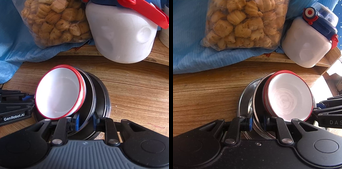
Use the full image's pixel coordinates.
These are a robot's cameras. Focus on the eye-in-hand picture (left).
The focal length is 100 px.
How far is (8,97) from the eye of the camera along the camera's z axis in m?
0.146

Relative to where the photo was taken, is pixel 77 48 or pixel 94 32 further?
pixel 77 48

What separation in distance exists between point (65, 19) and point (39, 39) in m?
0.091

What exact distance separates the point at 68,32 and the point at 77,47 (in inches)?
1.71

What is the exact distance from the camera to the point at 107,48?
0.446ft

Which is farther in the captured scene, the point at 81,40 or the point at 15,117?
the point at 81,40

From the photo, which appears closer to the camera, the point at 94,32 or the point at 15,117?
the point at 15,117

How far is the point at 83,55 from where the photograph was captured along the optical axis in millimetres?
281

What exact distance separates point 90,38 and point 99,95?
0.122 meters

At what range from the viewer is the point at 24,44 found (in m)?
0.294

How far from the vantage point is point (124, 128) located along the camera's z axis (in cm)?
7.1

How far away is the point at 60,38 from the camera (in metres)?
0.186

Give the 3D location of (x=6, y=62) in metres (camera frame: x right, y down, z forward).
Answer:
(-0.383, -0.115, 0.352)

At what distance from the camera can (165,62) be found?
0.134 meters

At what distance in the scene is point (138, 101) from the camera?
0.179 m

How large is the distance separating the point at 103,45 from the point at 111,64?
0.110 meters

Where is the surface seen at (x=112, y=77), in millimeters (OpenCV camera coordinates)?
(65, -17, 222)
